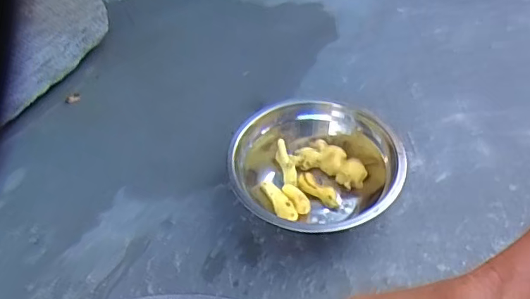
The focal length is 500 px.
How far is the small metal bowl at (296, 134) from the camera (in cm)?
52.3
